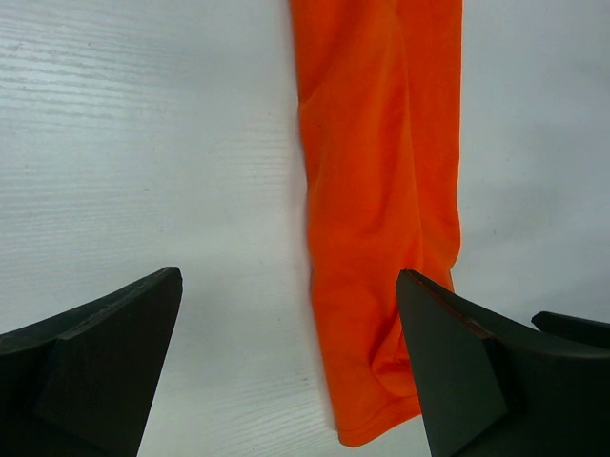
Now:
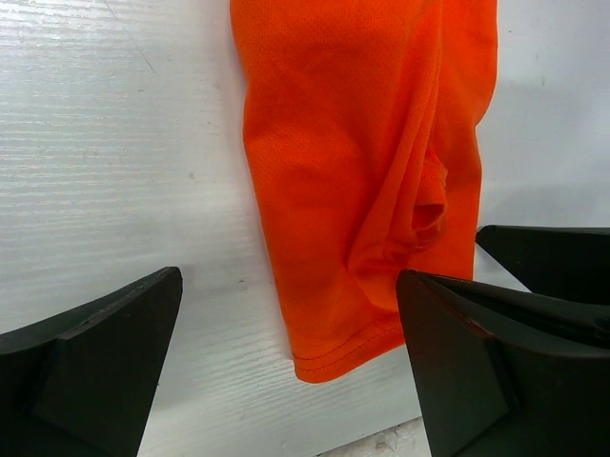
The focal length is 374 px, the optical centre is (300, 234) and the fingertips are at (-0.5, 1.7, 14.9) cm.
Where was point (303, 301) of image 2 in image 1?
[344, 386]
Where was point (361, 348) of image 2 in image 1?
[382, 422]
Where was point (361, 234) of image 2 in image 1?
[380, 350]
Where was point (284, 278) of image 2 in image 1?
[332, 367]
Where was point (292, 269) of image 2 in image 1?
[337, 359]
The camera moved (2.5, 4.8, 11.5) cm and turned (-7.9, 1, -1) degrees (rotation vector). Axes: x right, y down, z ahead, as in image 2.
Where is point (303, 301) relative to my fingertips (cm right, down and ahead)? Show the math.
Match in image 1: (344, 386)
Lens distortion: small
With the camera's turn undone = (344, 386) rotated by (7.9, -1, 1) degrees = (333, 329)
Parallax in x = 333 - 303 = 30 px
Pixels from centre = 333 - 300 = 33 px
Depth = (focal length · move right - pixels from centre · move ahead) / parallax = (374 · 2.5 - 33 · 11.5) / 30 = (935 - 379.5) / 30 = 555.5 / 30 = 18.5 cm
Right of the camera = (x - centre x) · depth / focal length = (303 - 300) · 18.5 / 374 = 0.1 cm
Down from the camera = (y - centre y) · depth / focal length = (301 - 234) · 18.5 / 374 = 3.3 cm
Offset = (right, down, depth) - fingertips = (0.1, 3.3, 18.5) - (-0.5, 1.7, 14.9) = (0.6, 1.6, 3.6) cm
Between the fingers? no
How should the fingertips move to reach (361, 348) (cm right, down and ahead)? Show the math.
Match in image 1: (382, 422)
Lens distortion: small, but the parallax is too slight for a reliable depth
Depth by eye ≈ 19.3 cm
Right of the camera = (x - centre x) · depth / focal length = (361 - 300) · 19.3 / 374 = 3.1 cm
Down from the camera = (y - centre y) · depth / focal length = (348 - 234) · 19.3 / 374 = 5.9 cm
Offset = (right, down, depth) - fingertips = (3.1, 5.9, 19.3) - (-0.5, 1.7, 14.9) = (3.6, 4.2, 4.4) cm
Between the fingers? no
